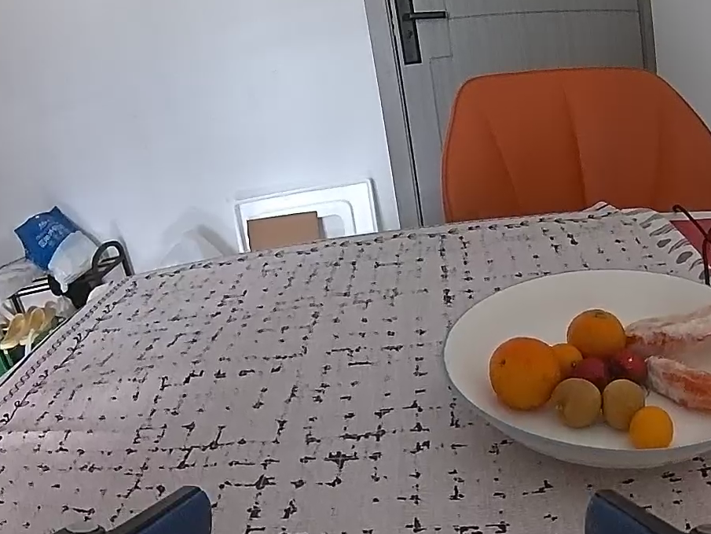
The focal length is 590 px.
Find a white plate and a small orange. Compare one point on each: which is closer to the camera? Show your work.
White plate: pixel (542, 307), depth ≈ 39.5 cm
Small orange: pixel (525, 370), depth ≈ 31.6 cm
Depths: 31.6 < 39.5
Closer: small orange
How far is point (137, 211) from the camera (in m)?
1.882
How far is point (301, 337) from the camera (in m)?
0.454
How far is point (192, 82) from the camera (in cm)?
166.7
